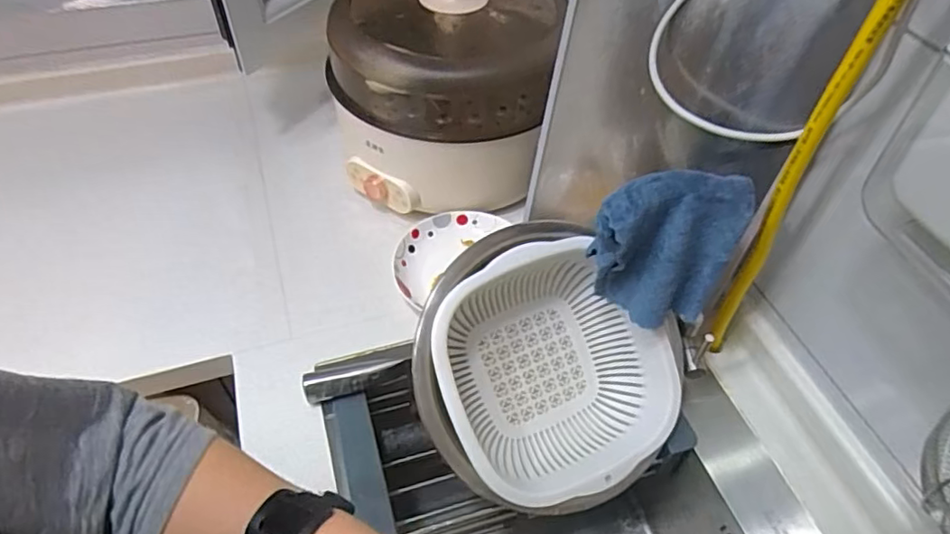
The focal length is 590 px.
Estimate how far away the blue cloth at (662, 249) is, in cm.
56.0
